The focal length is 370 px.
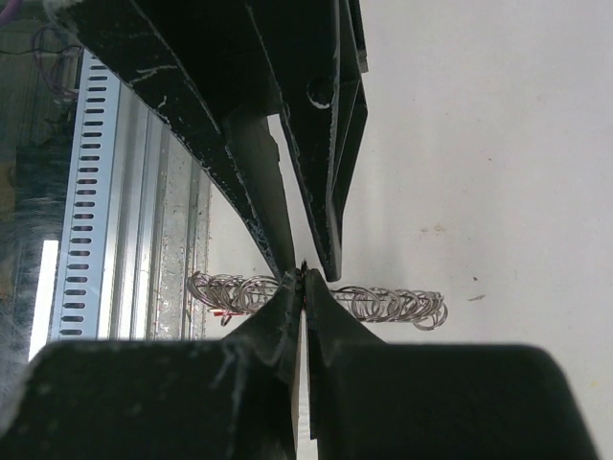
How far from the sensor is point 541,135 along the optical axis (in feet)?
1.130

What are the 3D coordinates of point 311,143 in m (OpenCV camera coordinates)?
(0.001, -0.028, 0.116)

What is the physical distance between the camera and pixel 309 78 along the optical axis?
0.101 metres

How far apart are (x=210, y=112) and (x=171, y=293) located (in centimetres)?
24.2

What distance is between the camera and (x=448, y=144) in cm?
34.1

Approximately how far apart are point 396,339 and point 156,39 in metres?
0.283

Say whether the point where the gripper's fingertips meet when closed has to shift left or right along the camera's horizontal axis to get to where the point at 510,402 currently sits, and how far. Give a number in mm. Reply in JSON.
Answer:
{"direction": "right", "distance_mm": 18}

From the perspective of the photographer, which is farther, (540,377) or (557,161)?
(557,161)

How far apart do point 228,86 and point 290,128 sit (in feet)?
0.091

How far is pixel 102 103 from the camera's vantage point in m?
0.346

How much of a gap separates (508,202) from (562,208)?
0.050 metres

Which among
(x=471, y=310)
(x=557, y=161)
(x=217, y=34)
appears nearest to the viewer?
(x=217, y=34)

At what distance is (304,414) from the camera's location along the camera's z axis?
3.05 inches

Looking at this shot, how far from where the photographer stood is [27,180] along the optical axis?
0.332 m

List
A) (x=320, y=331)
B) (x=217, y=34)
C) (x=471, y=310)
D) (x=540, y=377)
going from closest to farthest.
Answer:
(x=540, y=377) < (x=320, y=331) < (x=217, y=34) < (x=471, y=310)

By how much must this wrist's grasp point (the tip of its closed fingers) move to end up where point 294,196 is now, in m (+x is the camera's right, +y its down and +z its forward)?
(-0.010, -0.049, 0.183)

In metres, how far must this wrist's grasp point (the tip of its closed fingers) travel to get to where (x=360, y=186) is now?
0.199

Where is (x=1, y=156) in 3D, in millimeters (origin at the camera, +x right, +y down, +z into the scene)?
(-279, -69, 336)

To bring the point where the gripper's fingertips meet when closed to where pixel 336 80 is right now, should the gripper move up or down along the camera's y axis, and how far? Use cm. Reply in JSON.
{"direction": "up", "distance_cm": 6.0}

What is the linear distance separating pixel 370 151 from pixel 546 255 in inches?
7.11

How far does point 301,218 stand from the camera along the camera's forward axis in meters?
0.329

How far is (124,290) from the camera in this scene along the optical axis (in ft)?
1.043

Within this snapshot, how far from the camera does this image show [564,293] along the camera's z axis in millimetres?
321

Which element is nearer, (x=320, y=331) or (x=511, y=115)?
(x=320, y=331)

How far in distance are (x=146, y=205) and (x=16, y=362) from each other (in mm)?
166

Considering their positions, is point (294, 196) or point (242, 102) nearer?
point (242, 102)

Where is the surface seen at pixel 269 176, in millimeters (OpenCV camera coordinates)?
(-16, -23, 152)
